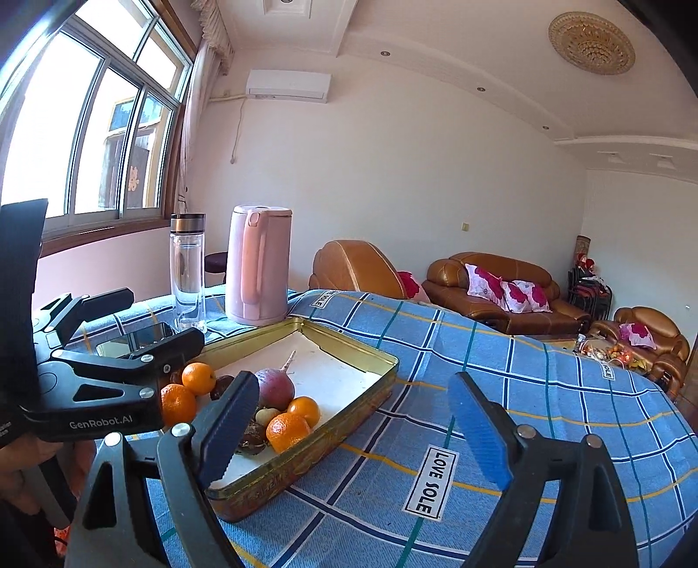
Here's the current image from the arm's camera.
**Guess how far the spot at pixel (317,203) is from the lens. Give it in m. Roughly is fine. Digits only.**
2.41

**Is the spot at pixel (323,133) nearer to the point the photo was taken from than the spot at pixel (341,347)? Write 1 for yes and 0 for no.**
0

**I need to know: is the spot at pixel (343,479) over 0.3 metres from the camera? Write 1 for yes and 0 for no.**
0

